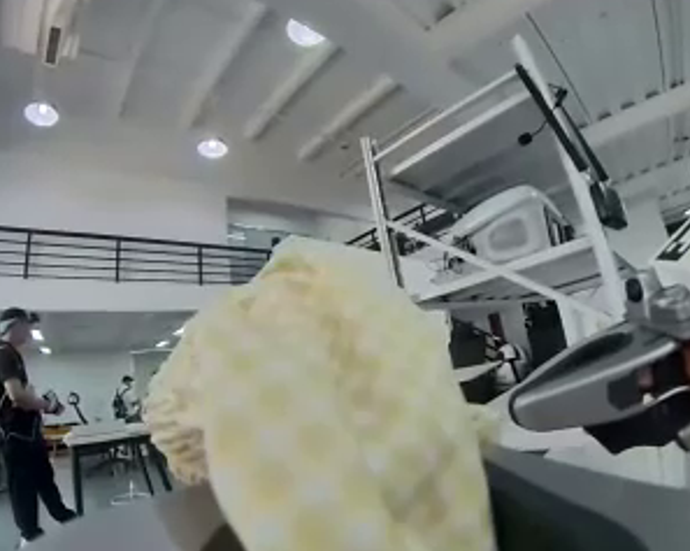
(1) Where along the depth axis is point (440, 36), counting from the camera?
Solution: roughly 1.60 m
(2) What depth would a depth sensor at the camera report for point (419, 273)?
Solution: roughly 4.89 m
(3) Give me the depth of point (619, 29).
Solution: roughly 1.51 m
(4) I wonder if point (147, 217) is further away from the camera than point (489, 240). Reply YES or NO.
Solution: YES
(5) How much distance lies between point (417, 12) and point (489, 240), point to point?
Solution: roughly 1.40 m
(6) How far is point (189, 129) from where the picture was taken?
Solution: roughly 7.02 m
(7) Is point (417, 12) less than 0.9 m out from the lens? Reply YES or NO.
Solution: NO
